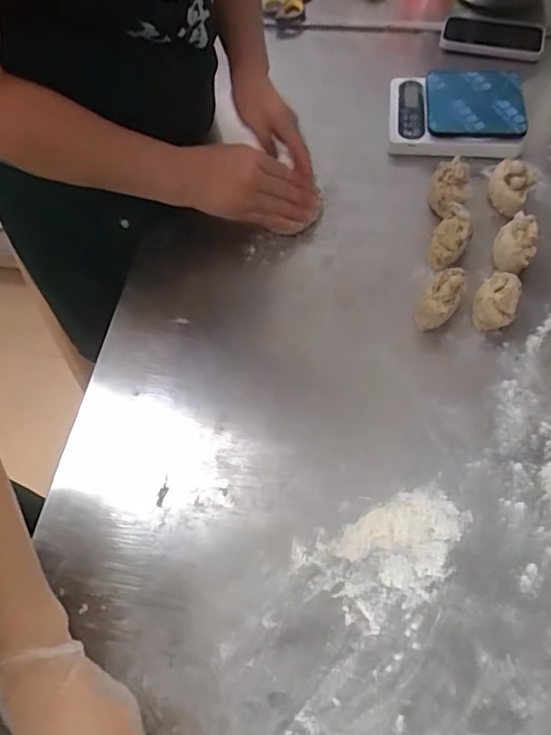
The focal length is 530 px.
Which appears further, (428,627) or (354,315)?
(354,315)

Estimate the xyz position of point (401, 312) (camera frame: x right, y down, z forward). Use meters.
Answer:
(0.138, -0.059, 0.574)

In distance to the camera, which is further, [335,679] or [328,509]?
[328,509]

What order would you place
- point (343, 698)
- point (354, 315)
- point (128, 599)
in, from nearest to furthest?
1. point (343, 698)
2. point (128, 599)
3. point (354, 315)

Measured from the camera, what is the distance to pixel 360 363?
553 millimetres

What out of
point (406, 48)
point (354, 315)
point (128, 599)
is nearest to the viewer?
point (128, 599)

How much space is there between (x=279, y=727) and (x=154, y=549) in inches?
6.84

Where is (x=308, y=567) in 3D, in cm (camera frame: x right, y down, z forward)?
(2.9, 17.1, 45.1)

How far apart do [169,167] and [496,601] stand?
19.95 inches

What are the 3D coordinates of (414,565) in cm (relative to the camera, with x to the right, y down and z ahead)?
(11.9, 16.9, 44.6)

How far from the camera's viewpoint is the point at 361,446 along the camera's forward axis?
0.504m

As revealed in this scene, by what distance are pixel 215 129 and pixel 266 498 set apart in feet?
1.612

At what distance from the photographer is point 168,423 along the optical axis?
530mm

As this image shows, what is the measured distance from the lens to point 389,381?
53.9 cm

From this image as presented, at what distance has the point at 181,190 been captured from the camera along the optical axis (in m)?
0.568

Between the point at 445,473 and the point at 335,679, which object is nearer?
the point at 335,679

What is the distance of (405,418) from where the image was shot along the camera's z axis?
516 mm

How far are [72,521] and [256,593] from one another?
18.1 cm

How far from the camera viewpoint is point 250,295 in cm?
61.6

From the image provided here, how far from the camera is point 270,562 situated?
45.6 centimetres

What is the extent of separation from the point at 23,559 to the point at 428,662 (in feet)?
1.029

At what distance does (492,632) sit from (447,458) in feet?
0.487

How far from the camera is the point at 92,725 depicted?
1.121 feet
